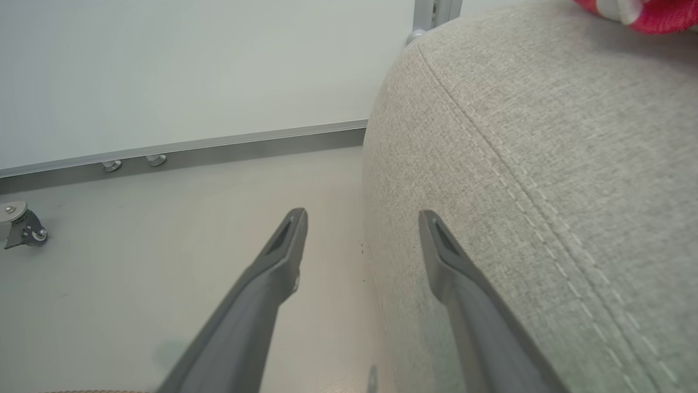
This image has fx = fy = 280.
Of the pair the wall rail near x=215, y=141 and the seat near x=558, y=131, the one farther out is the wall rail.
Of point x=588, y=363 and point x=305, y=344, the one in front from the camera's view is point x=588, y=363.
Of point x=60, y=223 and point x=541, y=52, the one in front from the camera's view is point x=541, y=52.
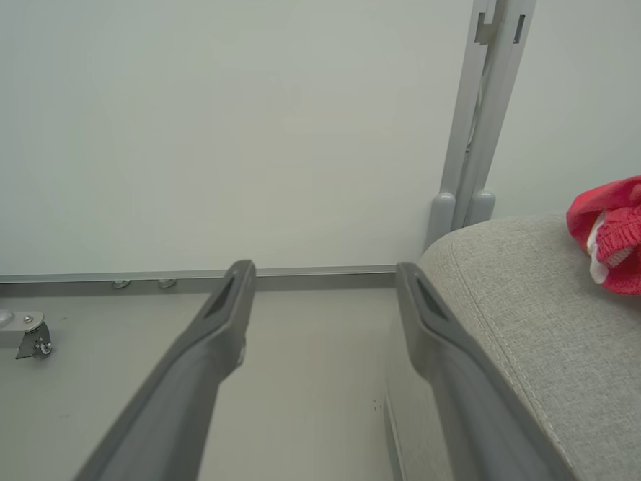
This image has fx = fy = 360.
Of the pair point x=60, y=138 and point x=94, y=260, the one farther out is point x=94, y=260.
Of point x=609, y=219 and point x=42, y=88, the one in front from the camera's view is point x=609, y=219.
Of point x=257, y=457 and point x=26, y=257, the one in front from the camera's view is point x=257, y=457.
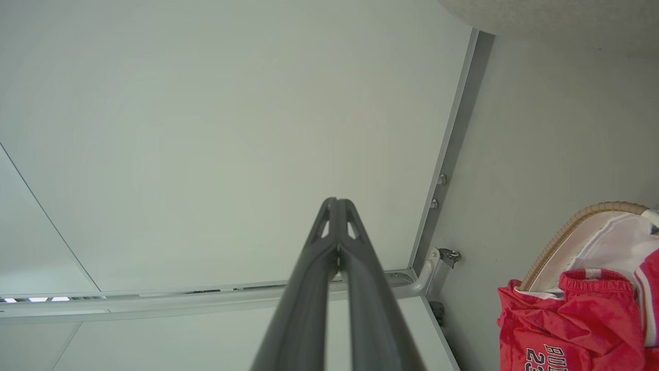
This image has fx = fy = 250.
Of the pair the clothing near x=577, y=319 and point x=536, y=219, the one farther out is point x=536, y=219.
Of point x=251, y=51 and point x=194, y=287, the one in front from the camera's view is point x=251, y=51.
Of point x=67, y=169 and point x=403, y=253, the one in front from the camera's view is point x=67, y=169.
